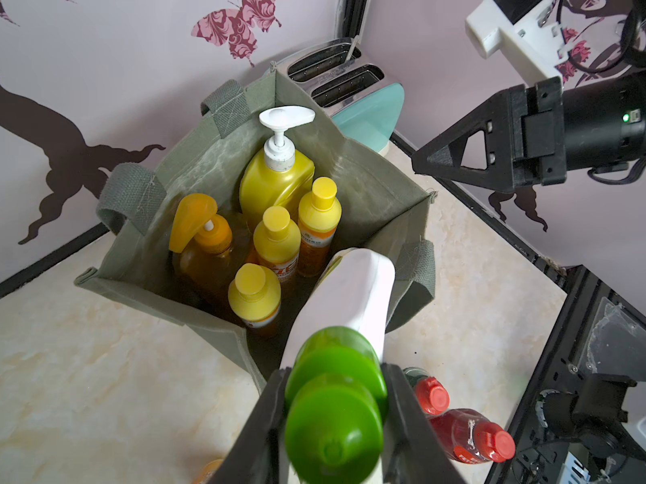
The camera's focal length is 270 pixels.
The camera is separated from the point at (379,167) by 10.7 inches.
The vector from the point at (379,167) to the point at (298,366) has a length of 8.9 inches.
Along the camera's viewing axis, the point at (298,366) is 3.2 inches out.
